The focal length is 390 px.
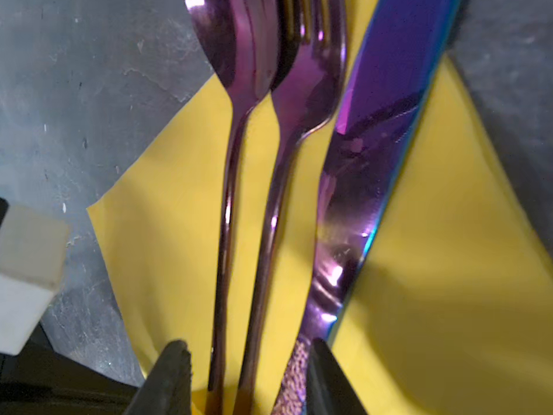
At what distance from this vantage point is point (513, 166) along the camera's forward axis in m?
0.078

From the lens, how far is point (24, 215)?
0.121 m

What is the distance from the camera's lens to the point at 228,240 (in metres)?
0.141

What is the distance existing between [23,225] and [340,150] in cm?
9.9

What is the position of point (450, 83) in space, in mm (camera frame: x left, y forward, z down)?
(-35, 80, -24)

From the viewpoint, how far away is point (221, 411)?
172 mm

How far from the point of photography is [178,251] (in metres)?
0.171

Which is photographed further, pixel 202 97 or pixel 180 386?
pixel 202 97

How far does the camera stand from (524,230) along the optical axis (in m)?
0.079

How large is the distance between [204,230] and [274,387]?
56 millimetres

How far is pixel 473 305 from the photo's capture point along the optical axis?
90 millimetres

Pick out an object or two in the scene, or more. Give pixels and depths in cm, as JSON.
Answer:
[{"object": "blue-purple knife", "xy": [413, 20], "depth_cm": 8.0}, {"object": "purple spoon", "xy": [230, 3], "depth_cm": 9.8}, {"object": "napkin", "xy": [455, 294], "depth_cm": 9.2}]

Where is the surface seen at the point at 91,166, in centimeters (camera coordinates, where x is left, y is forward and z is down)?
(11.3, 23.0, -2.4)

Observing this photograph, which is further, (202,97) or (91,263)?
(91,263)

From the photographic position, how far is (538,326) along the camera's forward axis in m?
0.082

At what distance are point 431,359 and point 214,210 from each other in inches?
3.20

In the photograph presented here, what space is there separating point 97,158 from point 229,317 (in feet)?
0.421

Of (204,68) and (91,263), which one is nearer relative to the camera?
(204,68)
